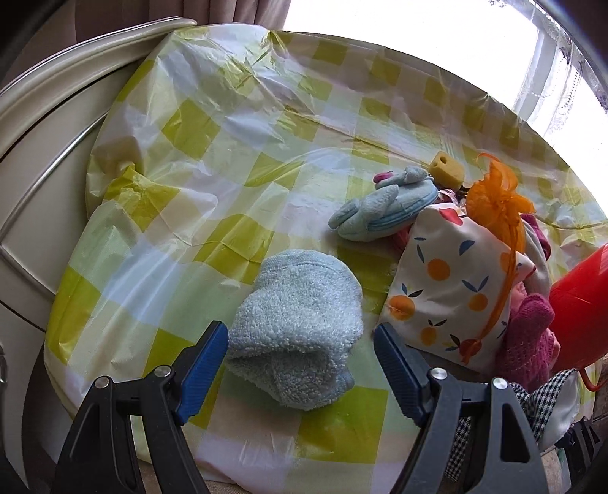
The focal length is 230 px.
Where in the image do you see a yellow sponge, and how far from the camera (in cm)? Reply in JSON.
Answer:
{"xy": [442, 163], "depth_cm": 26.8}

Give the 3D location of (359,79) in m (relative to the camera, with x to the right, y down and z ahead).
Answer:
(0.112, -0.341, 0.328)

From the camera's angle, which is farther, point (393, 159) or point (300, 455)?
point (393, 159)

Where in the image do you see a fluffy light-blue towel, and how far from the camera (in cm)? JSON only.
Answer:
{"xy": [296, 326], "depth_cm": 10.0}

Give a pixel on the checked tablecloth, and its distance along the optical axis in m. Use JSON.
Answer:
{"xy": [213, 160], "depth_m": 0.220}

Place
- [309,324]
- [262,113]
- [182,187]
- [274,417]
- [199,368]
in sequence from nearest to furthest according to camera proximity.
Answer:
[199,368] → [309,324] → [274,417] → [182,187] → [262,113]

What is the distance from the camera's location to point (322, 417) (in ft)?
0.41

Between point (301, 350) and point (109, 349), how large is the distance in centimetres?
12.2

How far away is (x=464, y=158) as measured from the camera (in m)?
0.33

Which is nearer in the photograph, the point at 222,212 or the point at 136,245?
the point at 136,245

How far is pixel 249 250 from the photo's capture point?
0.19m

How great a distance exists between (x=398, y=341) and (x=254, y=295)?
3.13 inches

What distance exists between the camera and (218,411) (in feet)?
0.40

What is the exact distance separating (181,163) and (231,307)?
0.490 feet

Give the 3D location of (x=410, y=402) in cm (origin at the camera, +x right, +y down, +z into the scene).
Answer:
(4.0, 5.0, 6.6)

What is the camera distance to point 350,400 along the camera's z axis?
0.13 metres

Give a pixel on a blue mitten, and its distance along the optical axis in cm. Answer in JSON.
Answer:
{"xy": [384, 212], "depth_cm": 16.3}

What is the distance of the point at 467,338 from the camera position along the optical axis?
126mm

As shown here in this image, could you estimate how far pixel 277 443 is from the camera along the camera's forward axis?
113mm

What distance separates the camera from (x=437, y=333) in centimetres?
13.8

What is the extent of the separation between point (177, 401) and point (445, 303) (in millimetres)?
160
